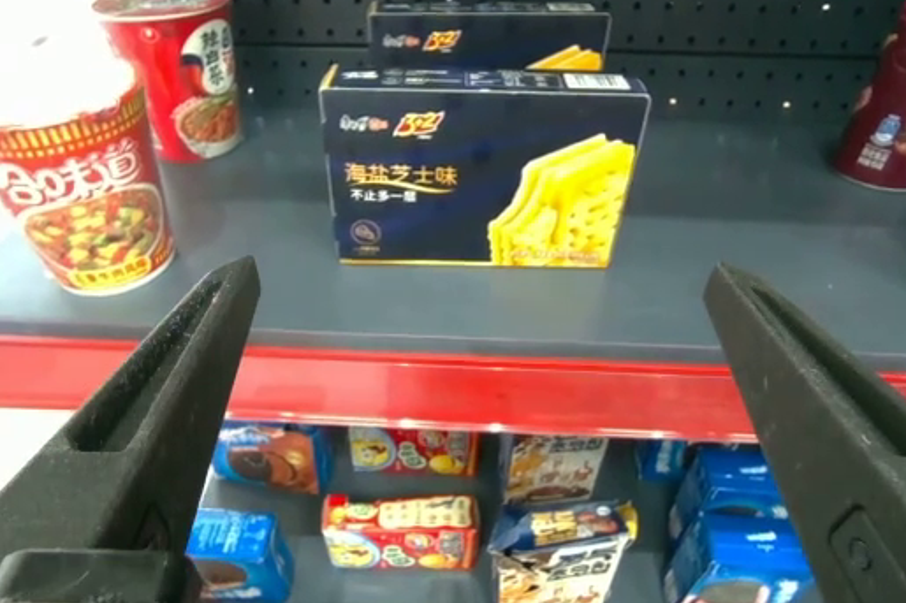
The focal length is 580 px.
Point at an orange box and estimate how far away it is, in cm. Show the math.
Location: (410, 531)
Opposite edges: (322, 531), (477, 533)
Apparent size = √((477 - 322)² + (533 - 531)²) = 155 px
Real size ≈ 15.3 cm
Distance = focal length · real size / apparent size = 580 · 15.3 / 155 = 57.3 cm
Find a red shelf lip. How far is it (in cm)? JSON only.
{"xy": [528, 394], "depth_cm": 29.1}
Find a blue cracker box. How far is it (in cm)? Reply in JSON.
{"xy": [238, 552], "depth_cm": 53.1}
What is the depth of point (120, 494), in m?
0.071
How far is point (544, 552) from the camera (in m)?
0.480
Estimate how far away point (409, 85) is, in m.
0.279
